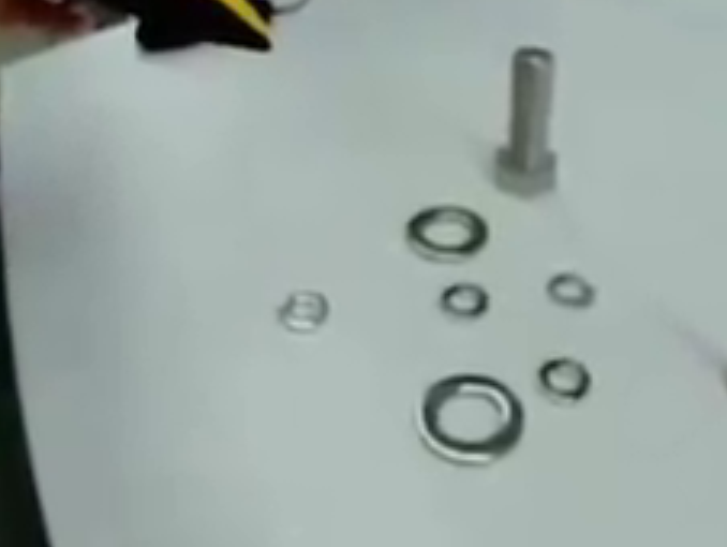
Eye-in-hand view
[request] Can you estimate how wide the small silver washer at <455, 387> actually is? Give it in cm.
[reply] 3.4
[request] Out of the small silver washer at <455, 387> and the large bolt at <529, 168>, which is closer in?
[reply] small silver washer
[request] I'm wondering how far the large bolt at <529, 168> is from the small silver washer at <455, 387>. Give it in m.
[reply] 0.126
